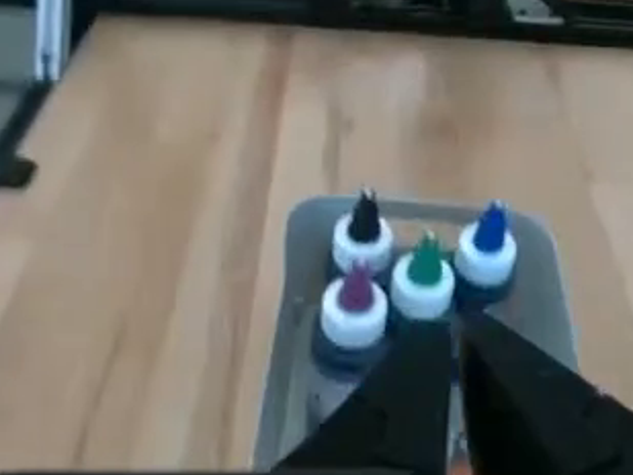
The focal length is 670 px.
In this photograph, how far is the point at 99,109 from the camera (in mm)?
526

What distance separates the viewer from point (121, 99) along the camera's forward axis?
0.538 metres

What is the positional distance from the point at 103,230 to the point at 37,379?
0.109 m

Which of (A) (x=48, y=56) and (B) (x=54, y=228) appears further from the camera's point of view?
(A) (x=48, y=56)

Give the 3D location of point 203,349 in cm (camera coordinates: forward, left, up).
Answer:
(37.7, 6.1, -6.1)

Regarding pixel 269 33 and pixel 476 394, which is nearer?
pixel 476 394

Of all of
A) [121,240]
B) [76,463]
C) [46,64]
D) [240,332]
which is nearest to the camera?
[76,463]

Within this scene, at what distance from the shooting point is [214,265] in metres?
0.419

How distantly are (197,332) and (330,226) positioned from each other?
0.323 ft

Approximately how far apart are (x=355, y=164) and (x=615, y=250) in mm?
192

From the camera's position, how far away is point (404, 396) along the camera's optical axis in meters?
0.074

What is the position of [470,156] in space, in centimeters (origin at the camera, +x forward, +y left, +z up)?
(49.5, -11.7, 6.2)

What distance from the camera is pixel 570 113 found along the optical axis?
53.8 cm

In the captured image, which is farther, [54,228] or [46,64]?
[46,64]

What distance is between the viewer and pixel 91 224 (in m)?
0.443

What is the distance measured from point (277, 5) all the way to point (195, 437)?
0.418 meters

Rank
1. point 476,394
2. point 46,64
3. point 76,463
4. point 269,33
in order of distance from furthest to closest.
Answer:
point 269,33
point 46,64
point 76,463
point 476,394

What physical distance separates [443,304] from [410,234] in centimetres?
15.2

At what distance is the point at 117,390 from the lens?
0.359 meters

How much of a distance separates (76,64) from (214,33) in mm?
119

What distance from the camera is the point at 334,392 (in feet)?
1.002

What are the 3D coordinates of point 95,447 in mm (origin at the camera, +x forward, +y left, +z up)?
(338, 107, -102)

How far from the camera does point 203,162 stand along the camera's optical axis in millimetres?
487
